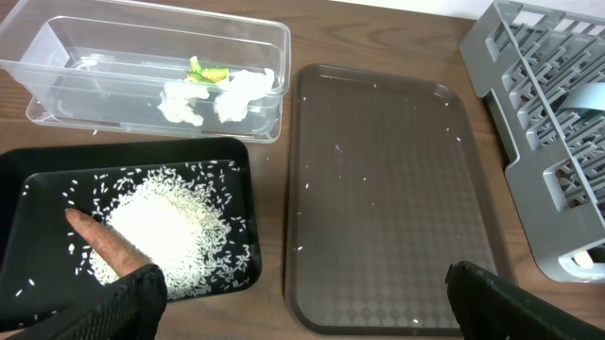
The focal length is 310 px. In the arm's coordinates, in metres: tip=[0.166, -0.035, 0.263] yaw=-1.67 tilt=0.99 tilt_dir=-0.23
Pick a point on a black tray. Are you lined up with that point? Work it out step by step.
Black tray: pixel (39, 170)
Where the gripper would land if lowered straight down: (252, 326)
Error right in the image ≈ -0.267 m
Error up in the image ≈ 0.158 m
Image right, in the arm's axes = (cos(yaw), sin(yaw)) = (cos(-1.67), sin(-1.67)) = (-0.099, -0.995)
Image up, in the arm's axes = (-sin(yaw), cos(yaw)) = (0.995, -0.099)
Move = error right × image right + error up × image up = -0.267 × (-0.099, -0.995) + 0.158 × (0.995, -0.099) = (0.184, 0.250) m
Target = tip + move = (0.166, -0.035) + (0.184, 0.250) = (0.350, 0.215) m
Distance to move = √(0.184² + 0.250²) = 0.310 m
Lined up (within 0.02 m)? 0.310 ≥ 0.02, so no
